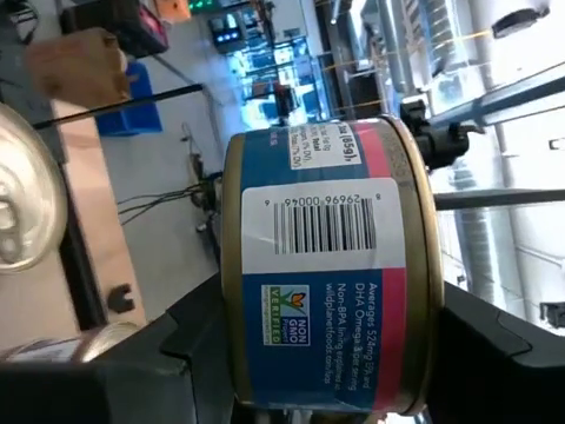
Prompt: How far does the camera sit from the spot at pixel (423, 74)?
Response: 425.9 cm

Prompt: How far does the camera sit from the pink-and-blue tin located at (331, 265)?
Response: 7.8 cm

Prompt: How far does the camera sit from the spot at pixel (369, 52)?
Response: 458.8 cm

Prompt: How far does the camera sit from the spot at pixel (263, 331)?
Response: 8.0 cm

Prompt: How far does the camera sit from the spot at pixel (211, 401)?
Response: 6.9 cm

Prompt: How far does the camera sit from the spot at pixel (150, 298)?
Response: 218.5 cm

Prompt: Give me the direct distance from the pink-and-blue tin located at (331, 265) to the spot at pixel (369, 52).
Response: 501.0 cm

